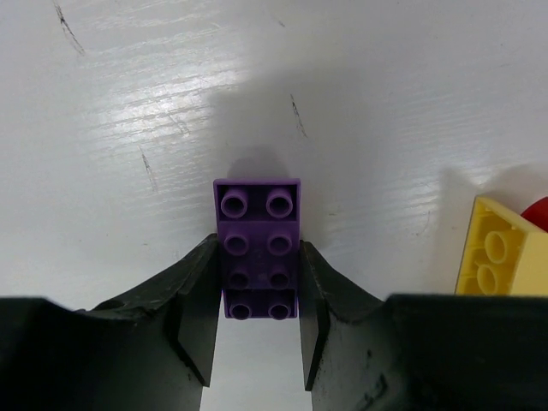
[request] depth from camera for the purple brick located at [258, 210]
Options: 134 mm | 250 mm
[reply] 134 mm
[request] What's the camera's distance to the spot at [77, 307]?
Options: 110 mm | 170 mm | 263 mm
[reply] 170 mm
[request] Does the spot at [190, 261] fall at a range of less than 62 mm from the camera?
Options: Yes | No
[reply] No
[request] Using depth, how far is the purple brick located at [258, 210] from the spot at [360, 116]?
Options: 109 mm | 54 mm
[reply] 54 mm
[request] What is the distance between the camera and the spot at [532, 85]?
Options: 70 mm | 126 mm
[reply] 126 mm
[request] Range to the spot at [433, 213]?
Options: 148 mm | 304 mm | 212 mm
[reply] 148 mm
[request] Find the distance between the spot at [225, 33] and the camera.
Options: 200 mm | 119 mm
[reply] 119 mm
